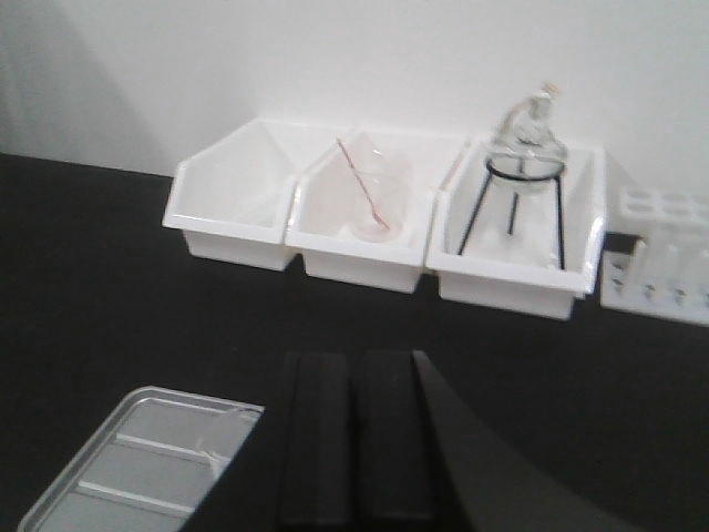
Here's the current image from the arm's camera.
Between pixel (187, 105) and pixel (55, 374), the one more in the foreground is pixel (55, 374).
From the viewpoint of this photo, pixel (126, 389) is 49.4 cm away.
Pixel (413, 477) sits 8.0 cm from the camera.
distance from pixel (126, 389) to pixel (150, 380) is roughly 2.0 cm
